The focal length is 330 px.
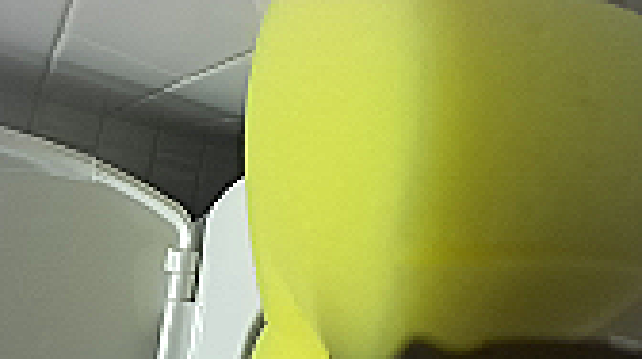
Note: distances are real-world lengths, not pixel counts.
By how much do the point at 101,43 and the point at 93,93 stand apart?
0.612 ft

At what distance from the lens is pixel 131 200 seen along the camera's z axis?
288 mm

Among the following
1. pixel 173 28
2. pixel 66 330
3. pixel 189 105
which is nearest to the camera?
pixel 173 28

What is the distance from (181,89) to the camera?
0.997 ft

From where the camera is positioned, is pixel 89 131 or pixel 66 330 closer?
pixel 66 330

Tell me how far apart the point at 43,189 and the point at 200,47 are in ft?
0.574

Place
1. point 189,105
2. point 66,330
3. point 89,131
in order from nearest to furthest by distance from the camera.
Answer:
point 66,330, point 189,105, point 89,131

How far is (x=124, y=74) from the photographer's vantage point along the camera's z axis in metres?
0.291

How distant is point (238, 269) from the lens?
0.250m

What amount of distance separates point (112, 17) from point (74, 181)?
14.7cm

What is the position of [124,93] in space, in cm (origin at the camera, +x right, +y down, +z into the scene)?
(-20.2, -9.6, 35.7)

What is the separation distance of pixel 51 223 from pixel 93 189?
0.039 m

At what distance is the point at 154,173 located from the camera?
56.4cm

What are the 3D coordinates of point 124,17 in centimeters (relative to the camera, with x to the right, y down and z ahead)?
(-10.5, -9.2, 18.5)

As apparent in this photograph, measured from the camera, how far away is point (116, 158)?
0.536m

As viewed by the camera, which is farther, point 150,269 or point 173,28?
point 150,269

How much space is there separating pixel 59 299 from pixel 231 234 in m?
0.141

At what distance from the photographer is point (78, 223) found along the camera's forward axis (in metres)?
0.268

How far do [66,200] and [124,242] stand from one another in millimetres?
55

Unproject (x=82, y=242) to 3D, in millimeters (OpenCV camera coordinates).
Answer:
(-186, 49, 268)

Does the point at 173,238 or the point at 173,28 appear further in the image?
the point at 173,238

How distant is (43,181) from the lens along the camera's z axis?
26.0 centimetres

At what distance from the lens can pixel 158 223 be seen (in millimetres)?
296
